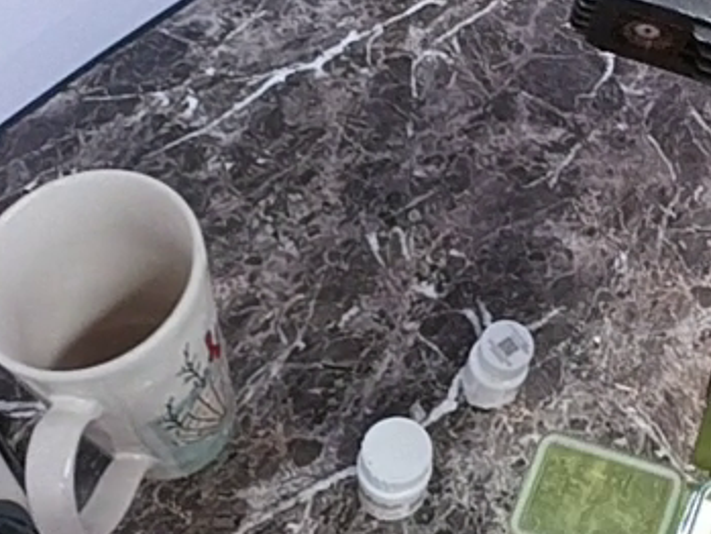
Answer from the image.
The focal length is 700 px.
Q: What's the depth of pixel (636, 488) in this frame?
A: Close to 16.5 cm.
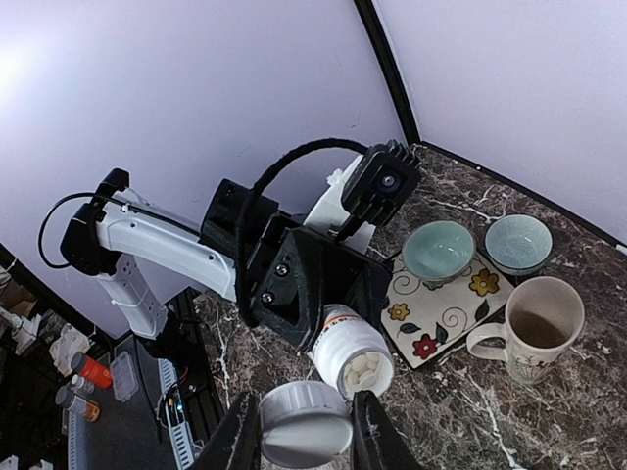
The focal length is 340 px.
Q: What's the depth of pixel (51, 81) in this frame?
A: Close to 47.7 cm.
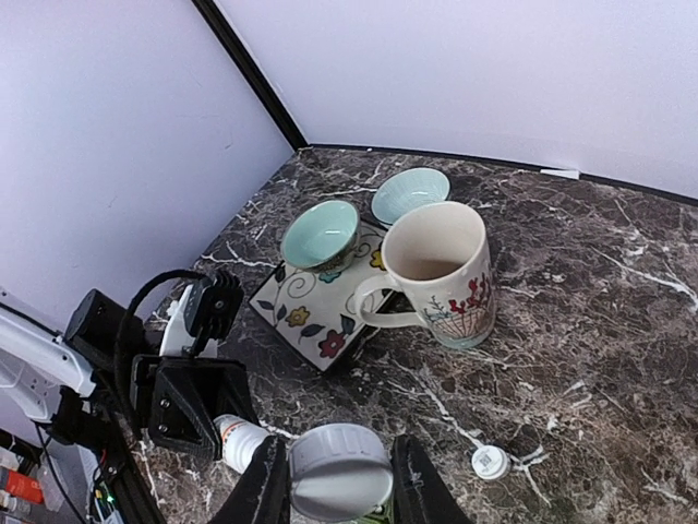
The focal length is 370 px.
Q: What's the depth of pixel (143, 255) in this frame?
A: Close to 72.8 cm.
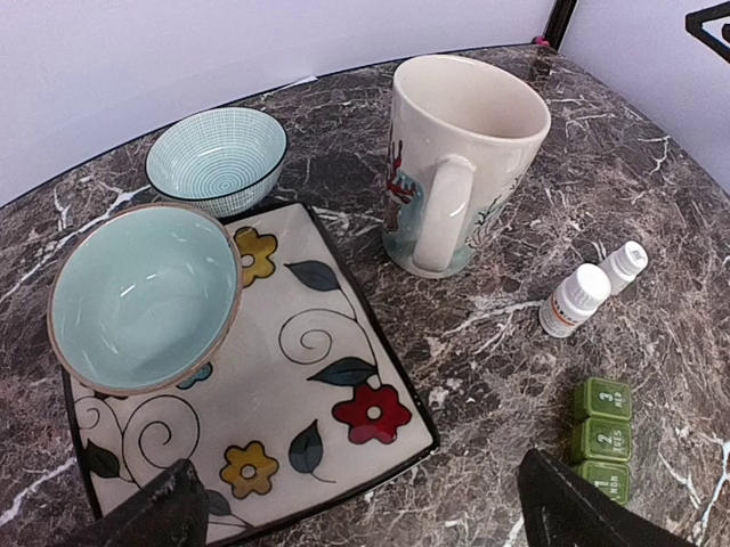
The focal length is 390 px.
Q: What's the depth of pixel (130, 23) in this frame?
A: Close to 29.2 cm.
